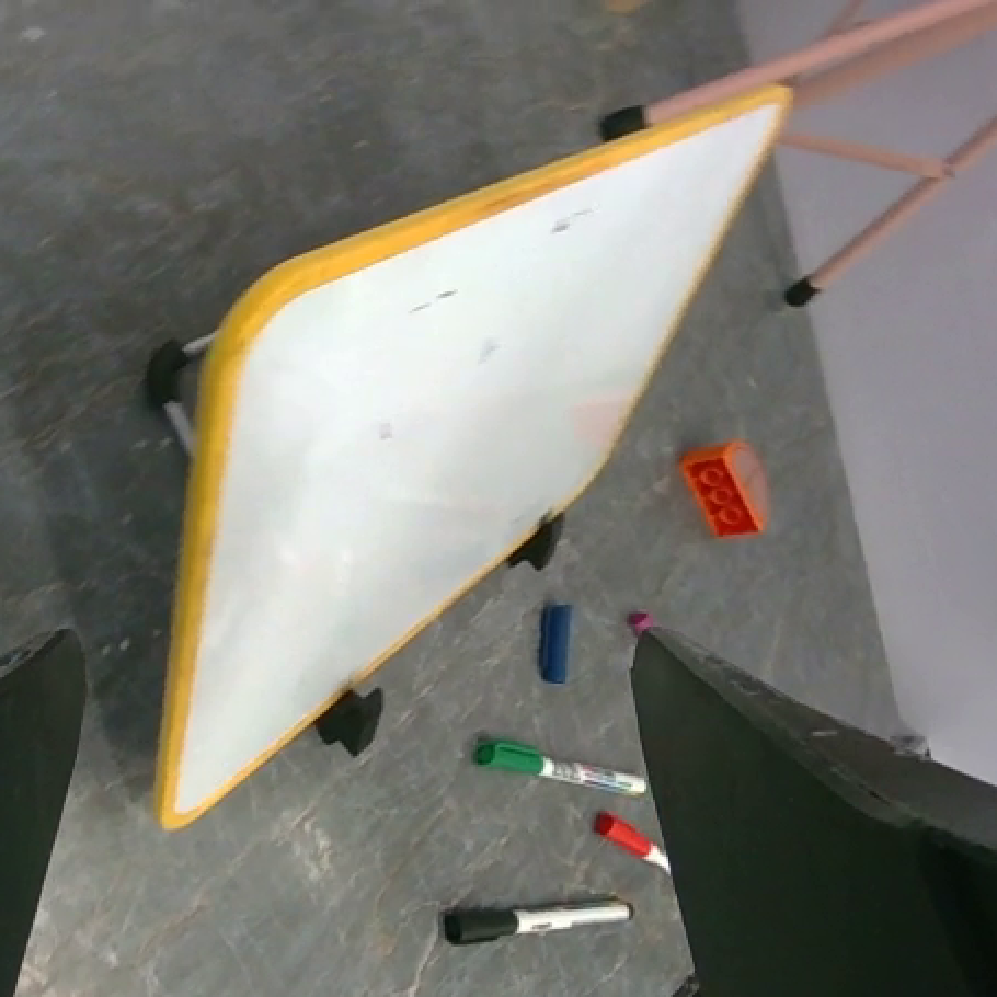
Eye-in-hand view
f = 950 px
1. With the gripper at the image centre, which of its sides is more likely to bump the yellow strip, right or left?
1) right 2) left
2)
2. Where, right or left, would the yellow strip be in a top-bottom flipped copy of the picture?
1) left 2) right
1)
